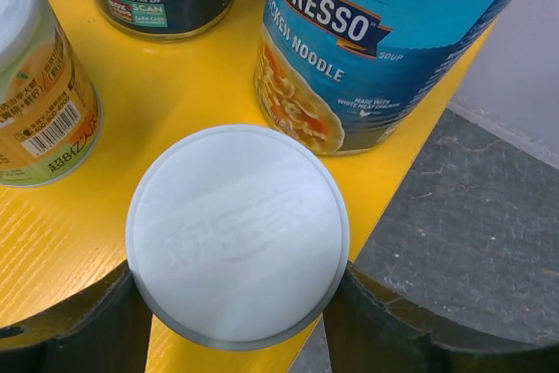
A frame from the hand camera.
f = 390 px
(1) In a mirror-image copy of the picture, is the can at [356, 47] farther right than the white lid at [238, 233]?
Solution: no
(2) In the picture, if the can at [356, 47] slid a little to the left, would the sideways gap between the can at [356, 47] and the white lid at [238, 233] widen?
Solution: no
